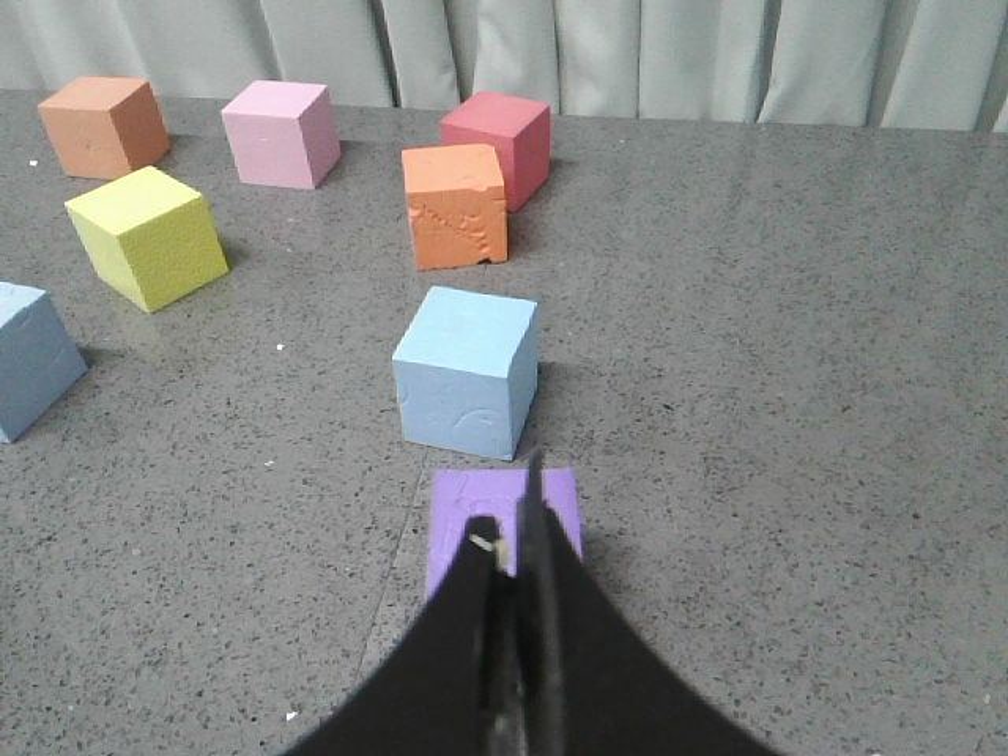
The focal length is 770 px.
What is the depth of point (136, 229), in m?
0.468
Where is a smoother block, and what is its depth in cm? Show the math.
Pixel: (466, 353)
Edges: (452, 449), (477, 294)
Size in the image = sqrt((477 - 452)^2 + (449 - 294)^2) = 157 px
Real size ≈ 8.2 cm
Distance from the camera = focal length * real size / size in the image = 770 * 8.2 / 157 = 40.2 cm
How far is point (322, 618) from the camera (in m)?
0.338
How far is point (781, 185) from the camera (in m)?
0.599
